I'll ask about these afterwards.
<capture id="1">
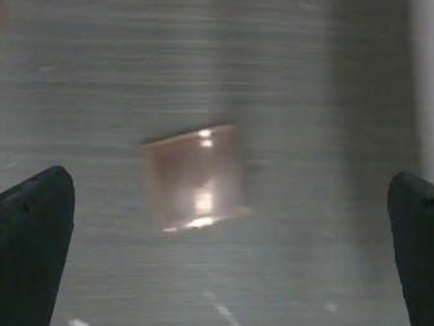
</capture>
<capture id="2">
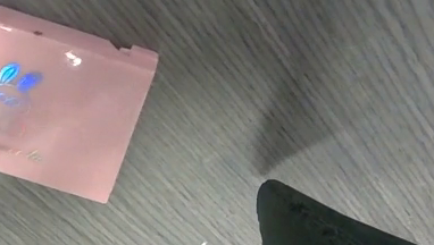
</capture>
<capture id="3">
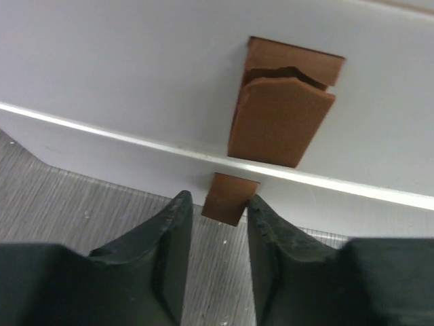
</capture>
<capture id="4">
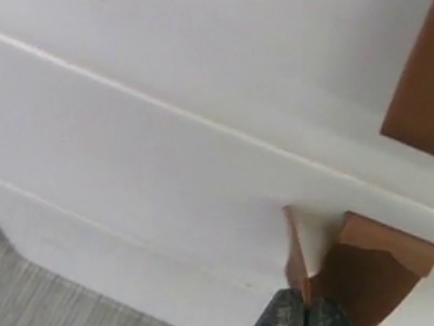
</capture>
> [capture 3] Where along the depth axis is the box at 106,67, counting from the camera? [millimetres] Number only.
86
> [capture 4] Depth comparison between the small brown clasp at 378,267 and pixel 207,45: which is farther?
small brown clasp at 378,267
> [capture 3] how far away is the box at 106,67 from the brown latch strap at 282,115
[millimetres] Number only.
52
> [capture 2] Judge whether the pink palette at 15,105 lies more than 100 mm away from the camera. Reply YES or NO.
YES
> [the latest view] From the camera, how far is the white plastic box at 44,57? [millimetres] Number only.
131
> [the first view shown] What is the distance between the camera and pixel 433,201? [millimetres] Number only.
116
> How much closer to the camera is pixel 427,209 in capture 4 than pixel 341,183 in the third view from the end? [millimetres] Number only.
48
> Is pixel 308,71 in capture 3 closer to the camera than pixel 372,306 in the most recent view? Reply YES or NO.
YES
